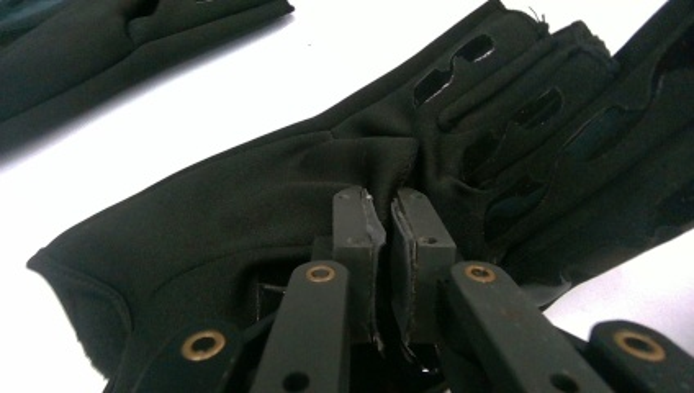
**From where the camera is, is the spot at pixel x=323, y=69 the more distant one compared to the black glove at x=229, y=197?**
Yep.

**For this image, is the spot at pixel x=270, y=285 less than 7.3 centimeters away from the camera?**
Nope.

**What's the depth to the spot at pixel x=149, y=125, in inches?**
Looks like 5.8 inches.

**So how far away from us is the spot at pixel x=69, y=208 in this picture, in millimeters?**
It's roughly 137 millimeters from the lens.

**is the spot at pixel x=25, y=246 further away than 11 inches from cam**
Nope.

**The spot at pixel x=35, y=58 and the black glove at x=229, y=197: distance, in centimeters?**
Close to 9.9 centimeters.

